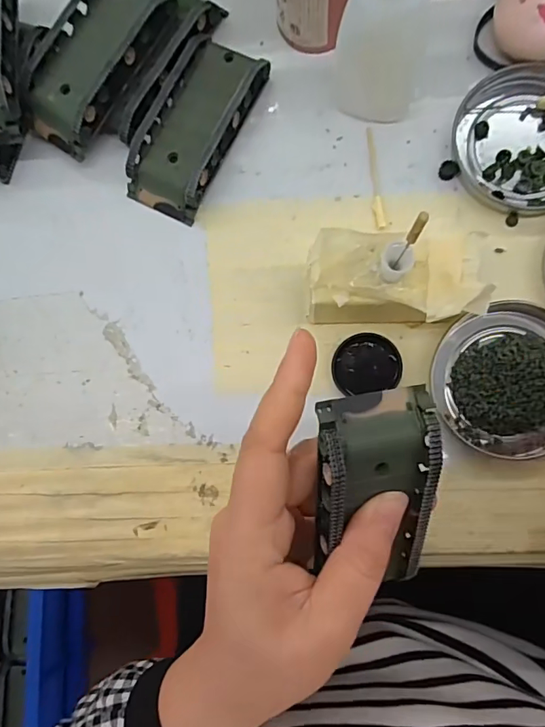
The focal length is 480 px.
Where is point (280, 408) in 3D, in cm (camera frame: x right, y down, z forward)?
(0.3, 1.7, 17.0)

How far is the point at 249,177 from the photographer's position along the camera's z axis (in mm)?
291

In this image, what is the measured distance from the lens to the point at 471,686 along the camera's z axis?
0.752 feet

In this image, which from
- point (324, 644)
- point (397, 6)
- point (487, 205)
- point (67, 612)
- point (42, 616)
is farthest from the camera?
point (67, 612)

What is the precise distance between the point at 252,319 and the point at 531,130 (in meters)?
0.18

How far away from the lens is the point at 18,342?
0.919ft

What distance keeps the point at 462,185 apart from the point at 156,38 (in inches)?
7.31

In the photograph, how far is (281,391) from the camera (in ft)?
0.56

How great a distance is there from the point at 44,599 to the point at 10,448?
24.0cm

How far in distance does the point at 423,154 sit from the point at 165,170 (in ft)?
0.47

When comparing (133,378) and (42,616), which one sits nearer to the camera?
(133,378)

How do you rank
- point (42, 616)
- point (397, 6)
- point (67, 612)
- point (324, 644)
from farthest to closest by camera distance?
point (67, 612) > point (42, 616) > point (397, 6) > point (324, 644)

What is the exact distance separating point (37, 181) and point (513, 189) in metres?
0.27

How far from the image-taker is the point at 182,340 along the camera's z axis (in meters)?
0.27

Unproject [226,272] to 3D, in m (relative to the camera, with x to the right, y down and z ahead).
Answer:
(-0.025, -0.048, 0.276)

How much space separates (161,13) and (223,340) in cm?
17.7

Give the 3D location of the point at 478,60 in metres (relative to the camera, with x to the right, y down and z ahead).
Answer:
(0.114, -0.165, 0.293)

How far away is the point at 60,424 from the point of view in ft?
0.88

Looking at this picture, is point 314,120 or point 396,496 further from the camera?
point 314,120

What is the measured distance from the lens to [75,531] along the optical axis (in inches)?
9.74

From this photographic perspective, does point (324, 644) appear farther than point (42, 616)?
No

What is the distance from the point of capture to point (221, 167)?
29.3 centimetres

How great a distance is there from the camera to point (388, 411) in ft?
0.56
